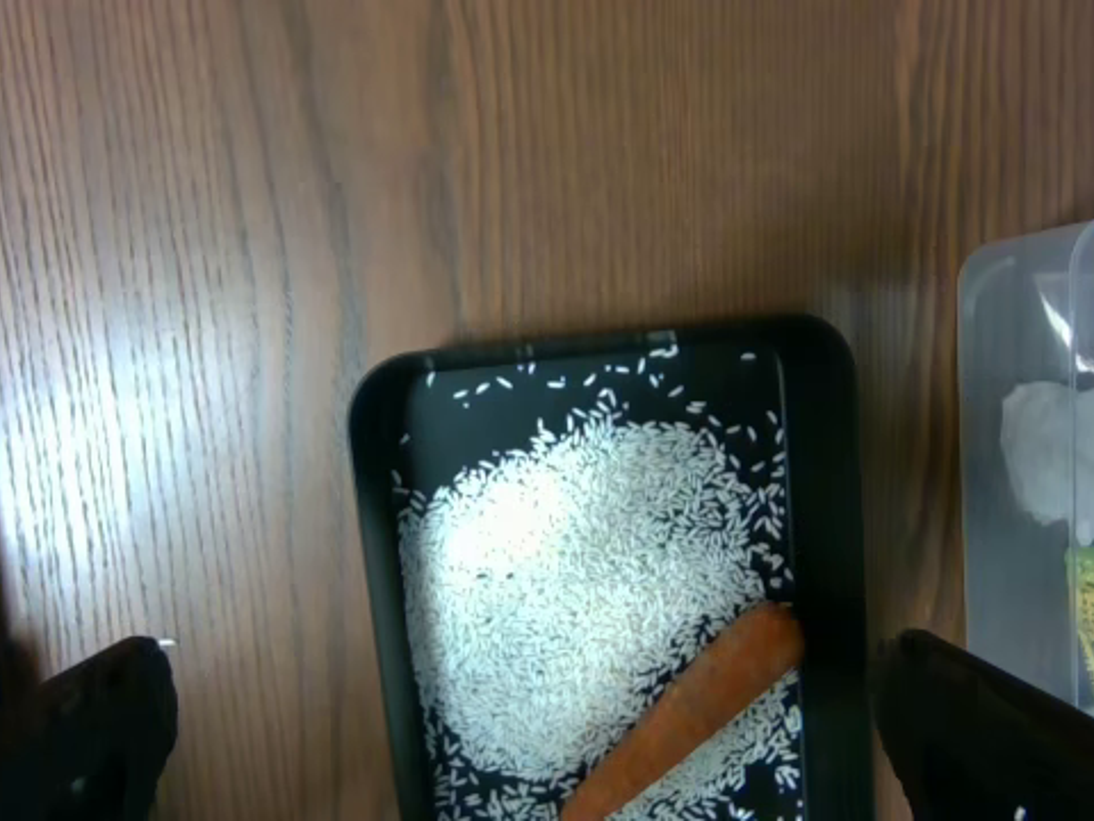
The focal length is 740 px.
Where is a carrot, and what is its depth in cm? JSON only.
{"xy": [753, 651], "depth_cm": 30.0}
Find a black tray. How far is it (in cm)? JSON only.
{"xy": [798, 372], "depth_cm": 30.4}
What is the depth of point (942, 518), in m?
0.33
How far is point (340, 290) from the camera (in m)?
0.29
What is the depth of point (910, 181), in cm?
31.1
